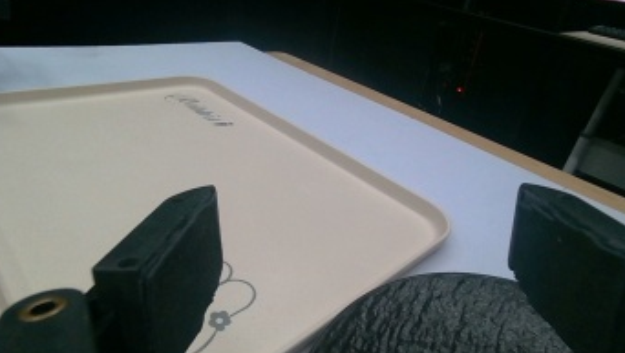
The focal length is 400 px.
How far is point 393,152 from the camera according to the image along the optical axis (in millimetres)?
421

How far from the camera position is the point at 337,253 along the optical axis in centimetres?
26.1

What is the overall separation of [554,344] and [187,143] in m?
0.32

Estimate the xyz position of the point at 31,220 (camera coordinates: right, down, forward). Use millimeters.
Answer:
(-174, 27, 254)

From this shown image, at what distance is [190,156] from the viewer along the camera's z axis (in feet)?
1.15

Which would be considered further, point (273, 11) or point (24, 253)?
point (273, 11)

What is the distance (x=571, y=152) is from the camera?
5.011 feet

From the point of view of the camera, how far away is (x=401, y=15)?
4.904 ft

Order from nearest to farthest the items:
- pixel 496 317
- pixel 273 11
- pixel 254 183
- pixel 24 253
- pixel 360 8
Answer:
pixel 496 317, pixel 24 253, pixel 254 183, pixel 273 11, pixel 360 8

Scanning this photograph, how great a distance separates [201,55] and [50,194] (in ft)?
1.36

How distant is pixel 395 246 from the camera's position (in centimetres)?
27.5

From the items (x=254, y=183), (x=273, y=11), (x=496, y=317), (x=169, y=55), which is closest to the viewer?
(x=496, y=317)

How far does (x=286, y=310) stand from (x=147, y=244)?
6.17 inches

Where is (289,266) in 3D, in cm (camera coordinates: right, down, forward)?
(-1.4, 5.5, 24.5)

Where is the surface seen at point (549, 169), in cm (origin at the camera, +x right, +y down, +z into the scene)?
(29.2, -0.9, 47.4)

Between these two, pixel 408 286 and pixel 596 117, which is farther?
pixel 596 117

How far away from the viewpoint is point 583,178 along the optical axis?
1.49 metres

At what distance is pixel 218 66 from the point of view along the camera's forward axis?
0.60 m

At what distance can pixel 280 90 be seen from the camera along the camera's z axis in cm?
54.8

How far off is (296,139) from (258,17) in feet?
3.50

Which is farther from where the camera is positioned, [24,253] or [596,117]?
[596,117]

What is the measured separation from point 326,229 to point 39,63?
44.6 centimetres

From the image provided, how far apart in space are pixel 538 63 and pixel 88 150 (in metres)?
1.72
